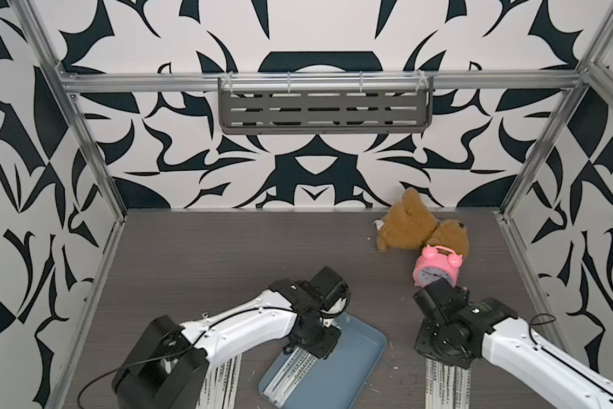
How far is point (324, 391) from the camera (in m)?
0.882
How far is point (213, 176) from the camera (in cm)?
117.9
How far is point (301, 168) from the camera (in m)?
1.159
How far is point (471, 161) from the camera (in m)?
1.151
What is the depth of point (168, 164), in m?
1.139
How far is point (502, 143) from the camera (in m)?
1.111
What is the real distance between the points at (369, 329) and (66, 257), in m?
0.752
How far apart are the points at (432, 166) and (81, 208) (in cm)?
96.1
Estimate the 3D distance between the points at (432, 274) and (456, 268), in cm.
6.2
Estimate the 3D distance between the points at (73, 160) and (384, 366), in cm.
91.9
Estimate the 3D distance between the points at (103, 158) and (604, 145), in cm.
122.9
